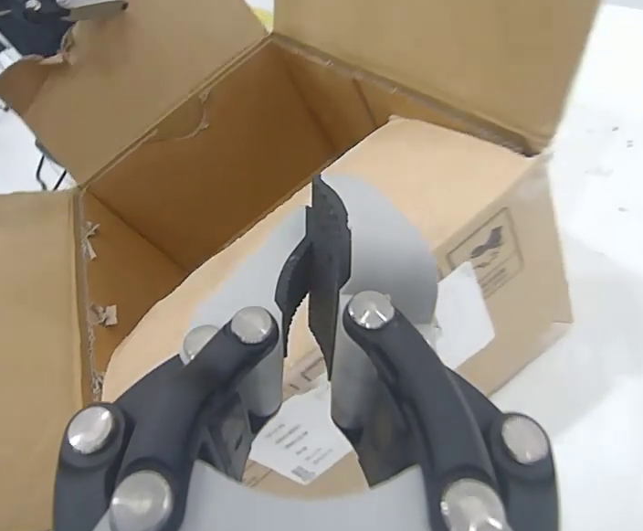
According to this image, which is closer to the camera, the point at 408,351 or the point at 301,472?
the point at 408,351

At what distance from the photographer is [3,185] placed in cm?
283.1

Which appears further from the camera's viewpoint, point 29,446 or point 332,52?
point 332,52

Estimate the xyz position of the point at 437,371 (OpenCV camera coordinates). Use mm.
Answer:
(20, 18, 79)

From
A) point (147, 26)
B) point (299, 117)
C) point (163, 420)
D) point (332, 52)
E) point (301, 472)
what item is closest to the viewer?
point (163, 420)

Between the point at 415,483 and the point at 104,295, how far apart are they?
286mm

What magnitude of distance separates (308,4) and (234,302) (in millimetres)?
302

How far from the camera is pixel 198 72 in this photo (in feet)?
1.27

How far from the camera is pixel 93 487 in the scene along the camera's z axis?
0.07m

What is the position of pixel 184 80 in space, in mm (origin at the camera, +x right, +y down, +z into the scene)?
(-130, -169, 386)

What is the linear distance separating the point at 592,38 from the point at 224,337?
1.593 ft

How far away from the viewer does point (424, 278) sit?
9.6 cm

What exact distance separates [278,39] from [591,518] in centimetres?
40.4

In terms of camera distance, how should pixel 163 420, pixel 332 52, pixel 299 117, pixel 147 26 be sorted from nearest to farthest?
pixel 163 420 → pixel 332 52 → pixel 147 26 → pixel 299 117

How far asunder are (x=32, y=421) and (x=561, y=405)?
28.5 cm

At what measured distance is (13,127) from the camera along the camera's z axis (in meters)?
3.60

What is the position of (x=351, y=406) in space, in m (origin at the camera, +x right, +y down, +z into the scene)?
(0.006, 0.029, 0.094)

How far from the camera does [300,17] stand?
1.090 feet

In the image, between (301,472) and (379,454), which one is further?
(301,472)

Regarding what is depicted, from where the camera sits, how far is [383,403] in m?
0.08

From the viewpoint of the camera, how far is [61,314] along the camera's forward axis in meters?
0.26

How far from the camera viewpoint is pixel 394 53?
24.5 cm
